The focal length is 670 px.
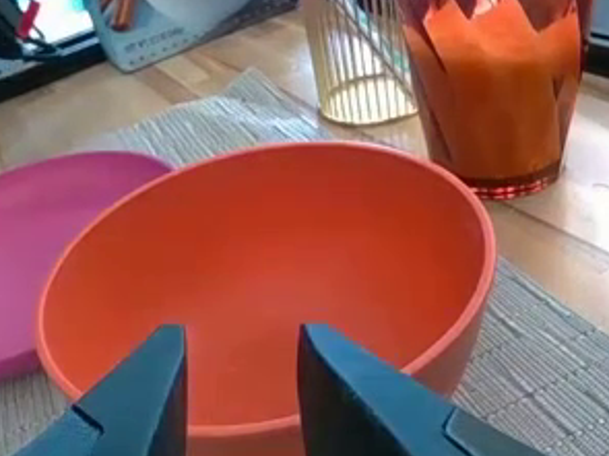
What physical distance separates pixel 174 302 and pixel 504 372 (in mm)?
134

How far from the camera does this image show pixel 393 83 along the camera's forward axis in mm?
454

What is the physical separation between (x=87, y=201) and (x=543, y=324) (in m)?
0.269

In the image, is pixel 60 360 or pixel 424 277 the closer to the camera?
pixel 60 360

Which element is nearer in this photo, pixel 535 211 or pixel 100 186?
pixel 535 211

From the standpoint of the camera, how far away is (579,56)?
1.069 ft

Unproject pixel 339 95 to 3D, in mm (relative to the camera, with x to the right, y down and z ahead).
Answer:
(21, -88, 462)

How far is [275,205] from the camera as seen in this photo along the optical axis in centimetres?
29.4

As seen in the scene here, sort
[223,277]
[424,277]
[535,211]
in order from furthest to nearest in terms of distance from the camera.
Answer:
[535,211]
[223,277]
[424,277]

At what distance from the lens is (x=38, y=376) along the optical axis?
0.298 metres

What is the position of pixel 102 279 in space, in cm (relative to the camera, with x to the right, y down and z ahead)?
(-8.1, 2.1, 25.8)

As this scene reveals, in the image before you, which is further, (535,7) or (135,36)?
(135,36)

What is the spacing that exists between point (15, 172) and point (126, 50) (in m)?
0.251

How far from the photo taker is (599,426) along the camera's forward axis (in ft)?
0.788

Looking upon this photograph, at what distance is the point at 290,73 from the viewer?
0.555m

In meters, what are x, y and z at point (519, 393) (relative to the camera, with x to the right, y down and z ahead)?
(0.077, 0.060, 0.256)

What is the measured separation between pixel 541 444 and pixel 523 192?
15.2cm

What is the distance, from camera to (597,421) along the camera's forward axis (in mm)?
242

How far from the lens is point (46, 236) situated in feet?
1.300

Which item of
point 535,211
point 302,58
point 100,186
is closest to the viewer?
point 535,211

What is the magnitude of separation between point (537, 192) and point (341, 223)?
0.412ft

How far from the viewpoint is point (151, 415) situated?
0.070 meters
